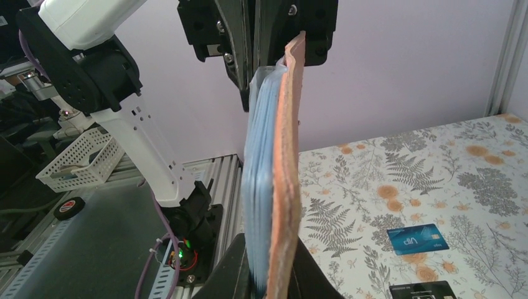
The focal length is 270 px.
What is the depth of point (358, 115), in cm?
73.7
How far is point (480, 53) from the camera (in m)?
0.640
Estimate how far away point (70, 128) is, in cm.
122.0
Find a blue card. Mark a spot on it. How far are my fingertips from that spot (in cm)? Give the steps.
Where the fingertips would meet: pixel (270, 247), depth ≈ 9.5 cm
Blue card: pixel (414, 239), depth ≈ 46.8 cm
Forward = object depth - fingertip depth = 46.8 - 9.5 = 37.3 cm
Right of the fingertips ≈ 26.3 cm
Down from the fingertips ≈ 12.1 cm
Straight-line distance = sqrt(forward^2 + right^2 + down^2) = sqrt(37.3^2 + 26.3^2 + 12.1^2) = 47.2 cm
